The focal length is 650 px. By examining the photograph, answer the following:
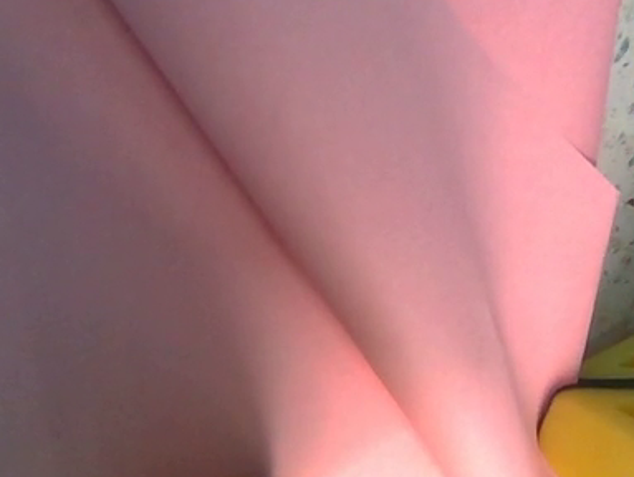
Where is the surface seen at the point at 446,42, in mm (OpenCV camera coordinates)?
(14, -22, 75)

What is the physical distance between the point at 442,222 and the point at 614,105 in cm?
3.9

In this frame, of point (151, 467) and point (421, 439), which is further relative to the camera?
point (421, 439)

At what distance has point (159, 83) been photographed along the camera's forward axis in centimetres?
6.0

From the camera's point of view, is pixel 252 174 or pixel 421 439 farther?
pixel 421 439

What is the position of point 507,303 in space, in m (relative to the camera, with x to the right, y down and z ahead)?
(0.029, 0.010, 0.100)

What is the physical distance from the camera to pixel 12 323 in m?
0.06

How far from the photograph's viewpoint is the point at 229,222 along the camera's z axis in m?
0.07

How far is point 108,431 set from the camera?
7.2 cm

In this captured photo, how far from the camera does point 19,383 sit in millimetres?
65

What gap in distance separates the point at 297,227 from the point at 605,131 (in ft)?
0.19

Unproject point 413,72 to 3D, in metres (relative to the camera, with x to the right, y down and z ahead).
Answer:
(0.010, -0.018, 0.074)

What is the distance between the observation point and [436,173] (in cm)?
8.1

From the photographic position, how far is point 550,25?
3.32 inches

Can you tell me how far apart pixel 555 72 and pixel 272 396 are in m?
0.06

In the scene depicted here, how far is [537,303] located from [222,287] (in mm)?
55

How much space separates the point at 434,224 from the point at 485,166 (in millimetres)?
10

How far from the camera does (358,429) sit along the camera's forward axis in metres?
0.09

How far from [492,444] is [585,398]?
0.068 ft

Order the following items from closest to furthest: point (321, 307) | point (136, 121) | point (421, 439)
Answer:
point (136, 121)
point (321, 307)
point (421, 439)

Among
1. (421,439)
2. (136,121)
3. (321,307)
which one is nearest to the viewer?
(136,121)

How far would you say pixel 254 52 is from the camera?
0.06 m

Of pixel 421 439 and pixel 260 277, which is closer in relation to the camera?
pixel 260 277
